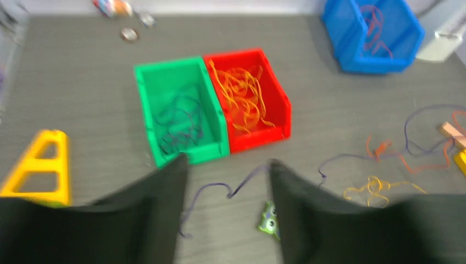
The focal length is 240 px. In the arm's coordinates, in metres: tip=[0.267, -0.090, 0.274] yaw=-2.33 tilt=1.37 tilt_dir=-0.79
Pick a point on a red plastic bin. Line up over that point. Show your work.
Red plastic bin: pixel (248, 59)
Spot straight below the gripper: (206, 221)
Error right in the image: about 0.062 m
Error up in the image: about 0.293 m
Image right, in the arm's axes = (cos(yaw), sin(yaw)) = (cos(-2.33), sin(-2.33)) = (-0.688, -0.725)
Image up, in the arm's axes = (-sin(yaw), cos(yaw)) = (0.725, -0.688)
Move = error right * image right + error up * image up = 0.062 * (-0.688, -0.725) + 0.293 * (0.725, -0.688) = (0.170, -0.247) m
Goal = tip + move = (0.267, -0.090) + (0.170, -0.247) = (0.437, -0.337) m
Length of the move = sqrt(0.170^2 + (-0.247)^2) = 0.300 m
Already lined up (within 0.02 m)? 0.300 >= 0.02, so no
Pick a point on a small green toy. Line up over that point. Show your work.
Small green toy: pixel (269, 225)
Spot straight below the gripper: (206, 221)
Error right in the image: about 0.099 m
Error up in the image: about -0.005 m
Image right, in the arm's axes = (cos(yaw), sin(yaw)) = (cos(-2.33), sin(-2.33)) = (-0.688, -0.725)
Image up, in the arm's axes = (-sin(yaw), cos(yaw)) = (0.725, -0.688)
Move = error right * image right + error up * image up = 0.099 * (-0.688, -0.725) + (-0.005) * (0.725, -0.688) = (-0.072, -0.068) m
Goal = tip + move = (0.267, -0.090) + (-0.072, -0.068) = (0.195, -0.158) m
Length of the move = sqrt((-0.072)^2 + (-0.068)^2) = 0.099 m
Already lined up (within 0.02 m)? 0.099 >= 0.02, so no
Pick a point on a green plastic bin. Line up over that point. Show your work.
Green plastic bin: pixel (170, 80)
Spot straight below the gripper: (206, 221)
Error right in the image: about -0.083 m
Error up in the image: about 0.244 m
Image right, in the arm's axes = (cos(yaw), sin(yaw)) = (cos(-2.33), sin(-2.33)) = (-0.688, -0.725)
Image up, in the arm's axes = (-sin(yaw), cos(yaw)) = (0.725, -0.688)
Move = error right * image right + error up * image up = -0.083 * (-0.688, -0.725) + 0.244 * (0.725, -0.688) = (0.234, -0.108) m
Goal = tip + move = (0.267, -0.090) + (0.234, -0.108) = (0.501, -0.198) m
Length of the move = sqrt(0.234^2 + (-0.108)^2) = 0.258 m
Already lined up (within 0.02 m)? 0.258 >= 0.02, so no
